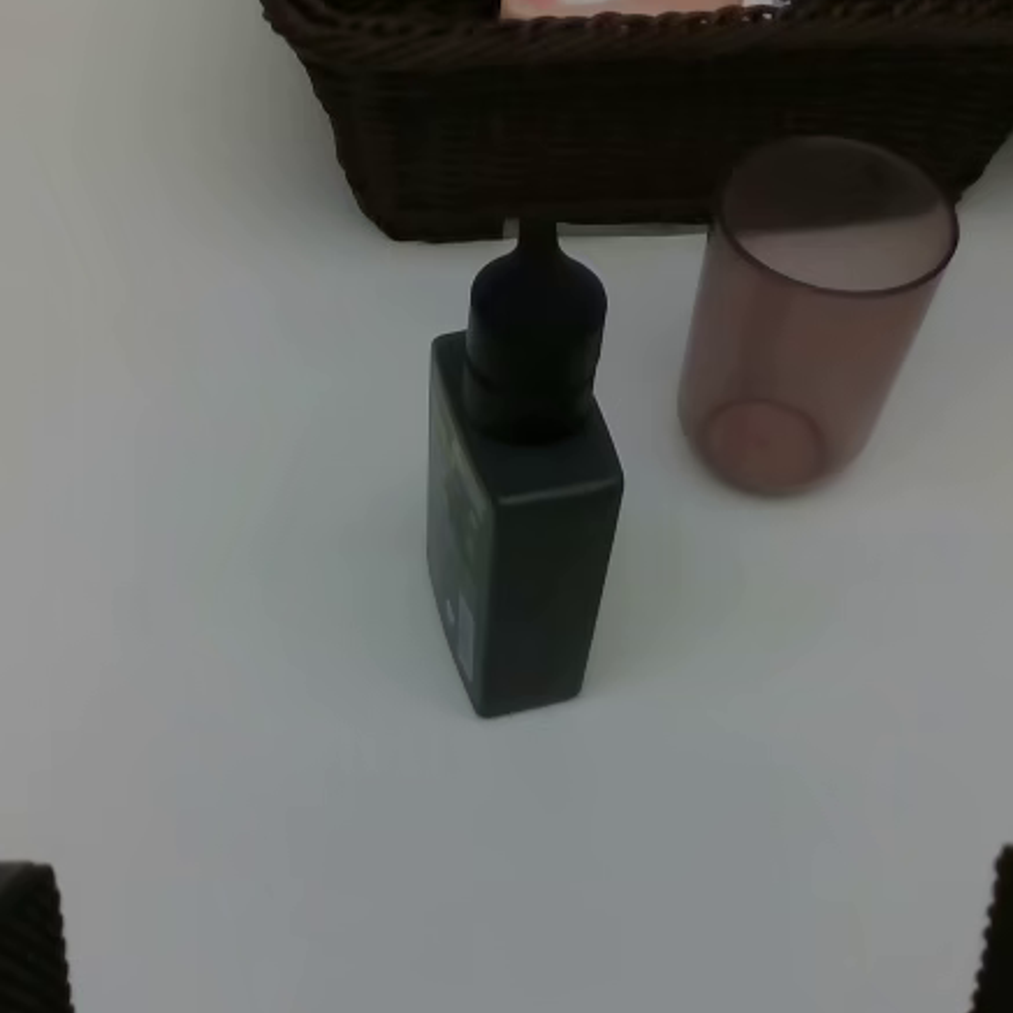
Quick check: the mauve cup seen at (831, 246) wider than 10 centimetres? no
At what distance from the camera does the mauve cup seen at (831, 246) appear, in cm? 41.4
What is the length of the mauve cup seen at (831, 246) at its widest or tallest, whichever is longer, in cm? 11.1
